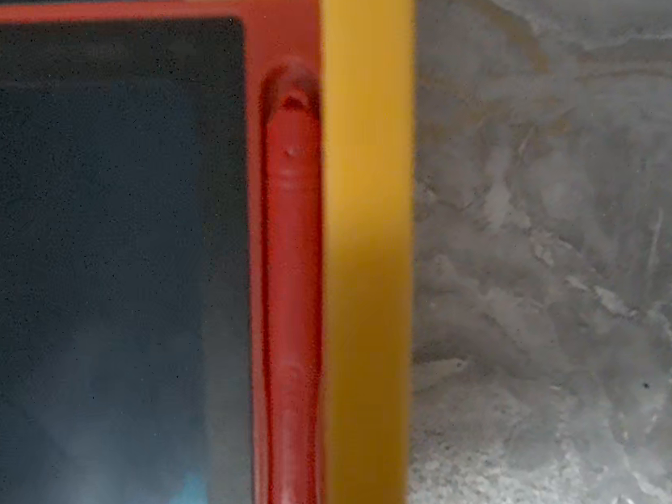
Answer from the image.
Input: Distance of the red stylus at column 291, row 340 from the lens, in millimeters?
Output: 106 millimeters
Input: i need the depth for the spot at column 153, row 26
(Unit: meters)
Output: 0.111 meters
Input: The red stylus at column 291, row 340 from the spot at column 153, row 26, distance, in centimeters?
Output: 6.2 centimeters
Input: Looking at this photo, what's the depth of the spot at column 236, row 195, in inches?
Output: 4.4 inches
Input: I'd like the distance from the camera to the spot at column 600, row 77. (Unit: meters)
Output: 0.114 meters
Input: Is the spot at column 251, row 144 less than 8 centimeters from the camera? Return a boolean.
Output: false
